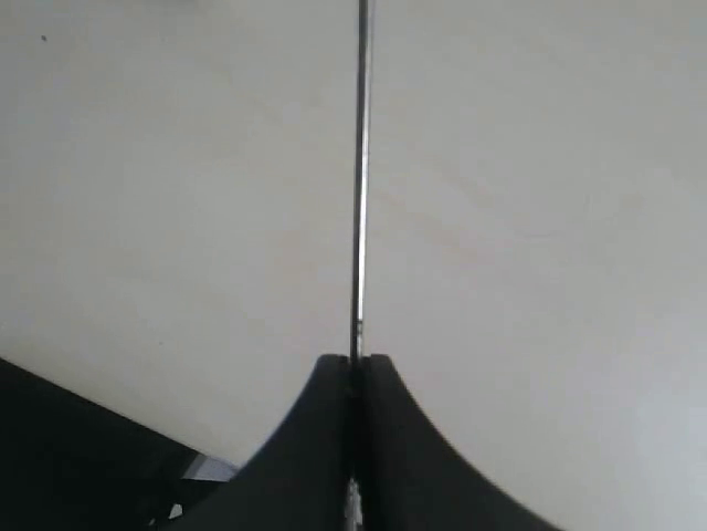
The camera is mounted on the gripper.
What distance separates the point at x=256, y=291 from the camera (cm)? Around 30.6 cm.
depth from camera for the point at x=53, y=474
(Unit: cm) About 30.4 cm from the camera.
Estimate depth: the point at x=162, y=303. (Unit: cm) 30.4 cm, roughly.
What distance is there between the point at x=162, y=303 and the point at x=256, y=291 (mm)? 52 mm or so.
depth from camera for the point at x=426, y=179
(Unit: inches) Looks like 12.2 in.
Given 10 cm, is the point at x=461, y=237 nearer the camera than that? No.
